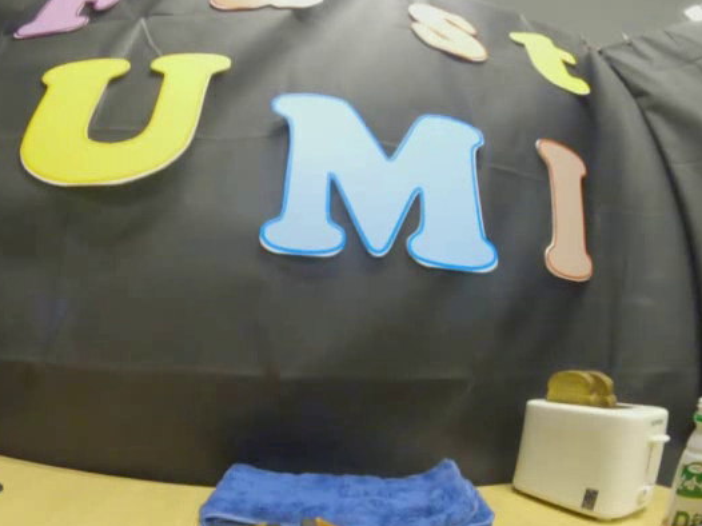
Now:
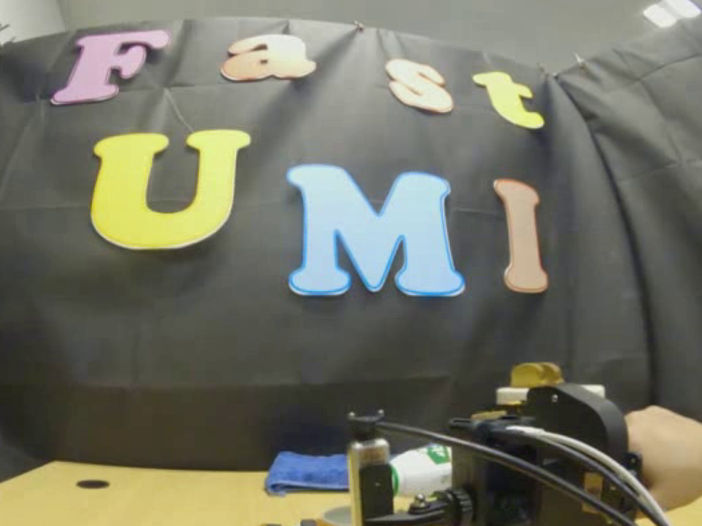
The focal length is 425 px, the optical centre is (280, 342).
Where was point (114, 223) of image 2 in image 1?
[45, 156]
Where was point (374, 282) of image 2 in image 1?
[378, 244]
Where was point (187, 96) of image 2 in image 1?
[165, 25]
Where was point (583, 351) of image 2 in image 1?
[625, 360]
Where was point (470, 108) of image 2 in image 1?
[506, 62]
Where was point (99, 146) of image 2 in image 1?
[49, 73]
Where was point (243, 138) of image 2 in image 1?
[222, 62]
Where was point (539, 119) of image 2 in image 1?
[585, 86]
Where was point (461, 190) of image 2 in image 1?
[496, 144]
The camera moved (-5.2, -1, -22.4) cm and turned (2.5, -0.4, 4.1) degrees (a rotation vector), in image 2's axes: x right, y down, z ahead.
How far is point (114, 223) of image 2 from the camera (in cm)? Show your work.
Match in image 1: (45, 156)
Lens distortion: too large to triangulate
Depth ~ 78.2 cm
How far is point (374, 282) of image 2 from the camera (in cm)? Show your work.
Match in image 1: (378, 244)
Lens distortion: too large to triangulate
Depth ~ 81.7 cm
